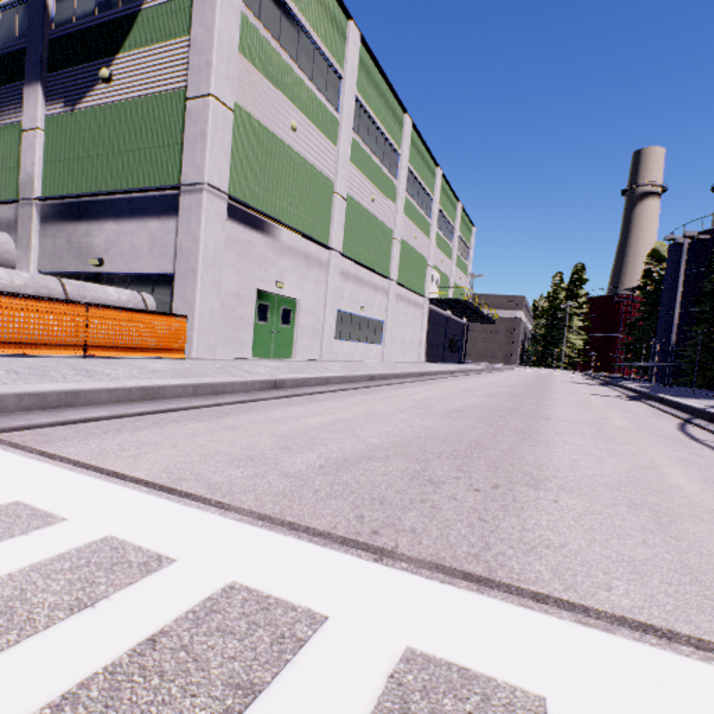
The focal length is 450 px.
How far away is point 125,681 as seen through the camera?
3.80ft

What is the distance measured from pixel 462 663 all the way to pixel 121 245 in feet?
53.1

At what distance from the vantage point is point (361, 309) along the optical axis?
79.2ft

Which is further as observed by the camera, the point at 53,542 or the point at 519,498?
the point at 519,498

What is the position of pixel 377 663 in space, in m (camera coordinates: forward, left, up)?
(1.32, -0.06, -0.93)

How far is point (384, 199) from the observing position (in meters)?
25.9

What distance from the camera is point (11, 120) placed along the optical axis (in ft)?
56.3

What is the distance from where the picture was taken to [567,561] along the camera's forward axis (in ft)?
7.00

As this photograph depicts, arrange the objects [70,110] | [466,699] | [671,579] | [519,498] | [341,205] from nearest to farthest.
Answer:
[466,699] < [671,579] < [519,498] < [70,110] < [341,205]

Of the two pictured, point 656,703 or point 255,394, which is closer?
point 656,703

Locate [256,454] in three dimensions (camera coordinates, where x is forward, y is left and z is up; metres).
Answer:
(3.60, 0.82, -0.80)

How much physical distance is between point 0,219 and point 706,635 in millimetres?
22793

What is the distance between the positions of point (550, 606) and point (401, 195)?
28.2 metres

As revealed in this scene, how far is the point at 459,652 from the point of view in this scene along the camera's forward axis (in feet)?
4.60

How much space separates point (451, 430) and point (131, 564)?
4.37 meters

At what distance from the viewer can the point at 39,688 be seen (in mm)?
1109

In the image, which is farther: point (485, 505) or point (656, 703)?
point (485, 505)

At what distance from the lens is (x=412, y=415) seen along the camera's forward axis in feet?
21.7

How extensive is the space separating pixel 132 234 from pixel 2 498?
14.1 m

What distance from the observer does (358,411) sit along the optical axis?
6.54 m

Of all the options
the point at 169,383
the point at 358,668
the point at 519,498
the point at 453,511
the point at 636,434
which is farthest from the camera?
the point at 636,434

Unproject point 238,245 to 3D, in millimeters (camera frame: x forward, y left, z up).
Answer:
(14792, 3902, 3644)

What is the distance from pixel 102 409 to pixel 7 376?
147 inches
